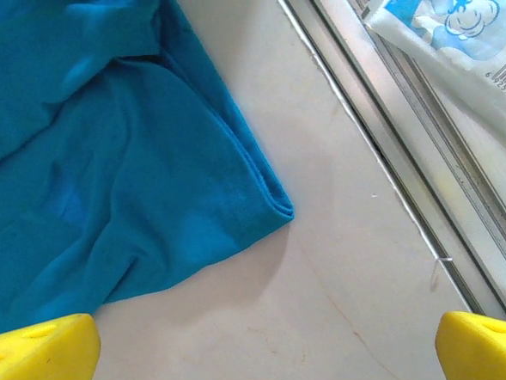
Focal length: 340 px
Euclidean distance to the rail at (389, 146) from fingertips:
96 millimeters
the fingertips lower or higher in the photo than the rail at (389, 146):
lower
